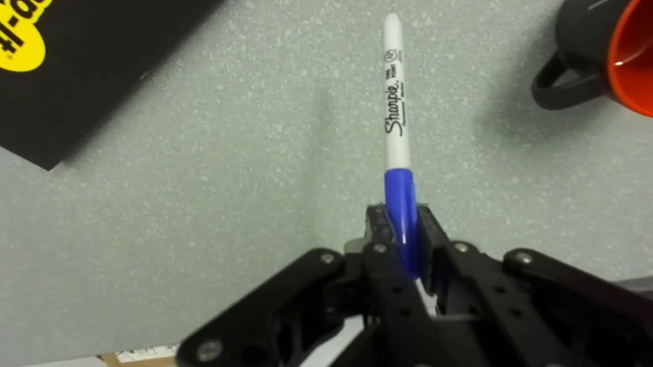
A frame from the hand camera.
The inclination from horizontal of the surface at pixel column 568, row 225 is 0 degrees.
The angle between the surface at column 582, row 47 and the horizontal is 85 degrees.
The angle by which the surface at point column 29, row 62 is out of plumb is 74 degrees.
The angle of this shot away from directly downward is 29 degrees.
